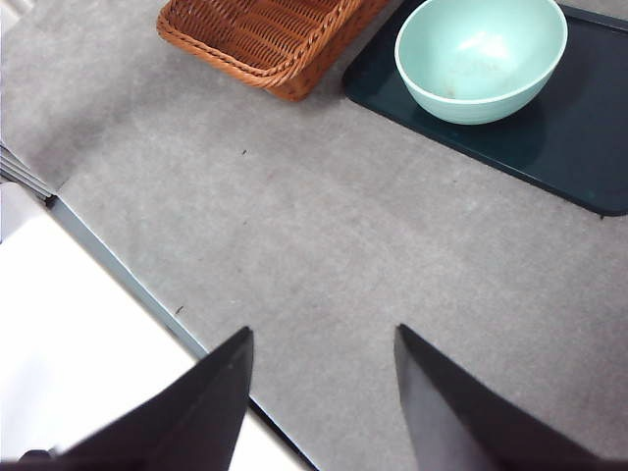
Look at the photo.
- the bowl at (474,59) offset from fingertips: Right by 13 centimeters; up by 7 centimeters; forward by 31 centimeters
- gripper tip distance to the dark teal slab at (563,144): 30 centimeters
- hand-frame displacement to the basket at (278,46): Left by 5 centimeters; up by 9 centimeters; forward by 40 centimeters
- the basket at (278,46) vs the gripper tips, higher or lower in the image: Higher
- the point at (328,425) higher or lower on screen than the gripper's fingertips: Lower
